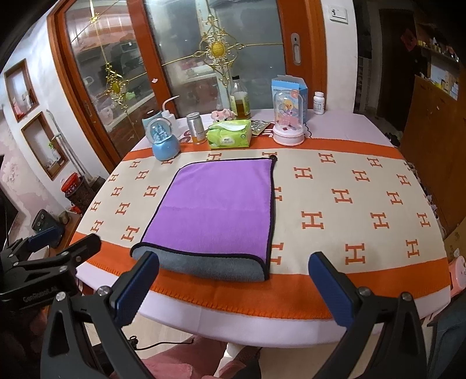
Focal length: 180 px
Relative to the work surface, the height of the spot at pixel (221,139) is 0.04 m.
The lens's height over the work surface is 0.31 m.
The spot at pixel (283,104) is 0.13 m above the work surface.
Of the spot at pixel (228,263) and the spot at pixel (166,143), the spot at pixel (166,143) is higher.
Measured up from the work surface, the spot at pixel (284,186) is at 0.00 m.
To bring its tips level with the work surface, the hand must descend 0.19 m.
